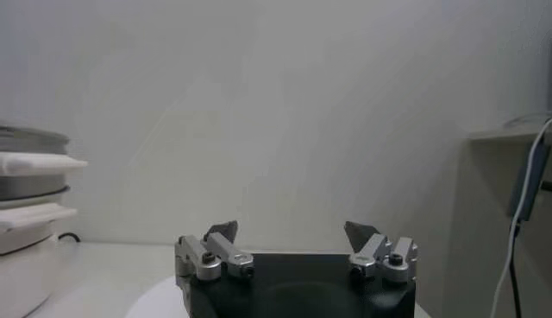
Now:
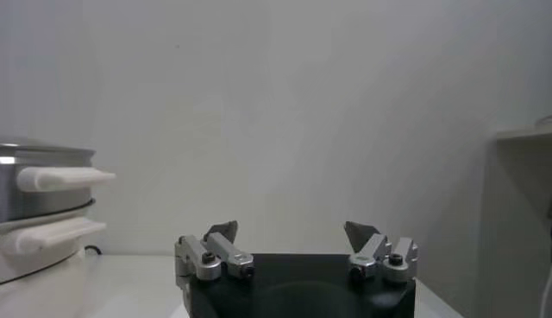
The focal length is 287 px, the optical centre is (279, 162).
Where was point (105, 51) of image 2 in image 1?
[88, 39]
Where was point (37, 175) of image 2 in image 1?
[5, 160]
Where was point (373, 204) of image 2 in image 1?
[350, 199]
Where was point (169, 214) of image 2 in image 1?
[149, 204]
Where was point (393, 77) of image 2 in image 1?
[373, 76]
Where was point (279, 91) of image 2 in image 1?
[261, 85]
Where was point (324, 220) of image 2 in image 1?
[302, 214]
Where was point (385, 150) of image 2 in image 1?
[363, 148]
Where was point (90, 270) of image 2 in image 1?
[67, 256]
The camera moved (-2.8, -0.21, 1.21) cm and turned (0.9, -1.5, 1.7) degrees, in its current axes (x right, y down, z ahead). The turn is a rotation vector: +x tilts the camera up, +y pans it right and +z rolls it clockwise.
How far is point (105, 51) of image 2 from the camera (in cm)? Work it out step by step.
In image 1: (88, 39)
Lens distortion: small
Without the rotation = (88, 39) rotated by (-0.9, 1.5, -1.7) degrees = (96, 52)
Shift in x = 96 − 105 = -9 px, too small to triangulate
Depth by eye ≈ 63.1 cm
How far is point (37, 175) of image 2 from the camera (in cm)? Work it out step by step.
In image 1: (5, 160)
Lens distortion: small
Without the rotation = (5, 160) rotated by (-0.9, 1.5, -1.7) degrees = (19, 172)
Shift in x = 19 − 37 = -18 px
Pixels from centre = 19 − 279 = -260 px
Depth = (focal length × move right − pixels from centre × move ahead) / shift = (287 × (-2.8) − (-260) × 1.21) / (-18) = (-803.6 − (-314.6)) / (-18) = -489 / (-18) = 27.2 cm
